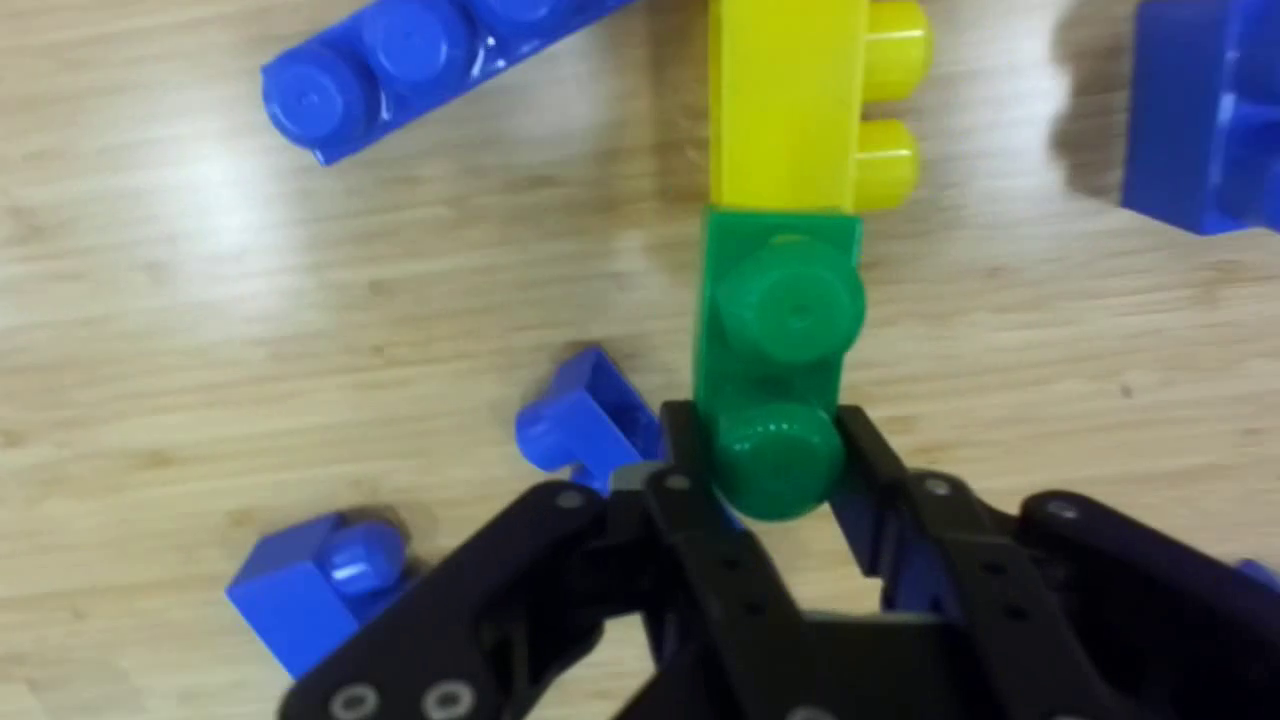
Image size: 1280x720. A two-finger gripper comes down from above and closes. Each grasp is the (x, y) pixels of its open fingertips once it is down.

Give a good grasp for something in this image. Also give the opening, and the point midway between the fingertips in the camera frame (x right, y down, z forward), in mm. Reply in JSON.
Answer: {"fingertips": [[294, 503], [381, 607]], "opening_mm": 59, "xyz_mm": [-120, 78, 294]}

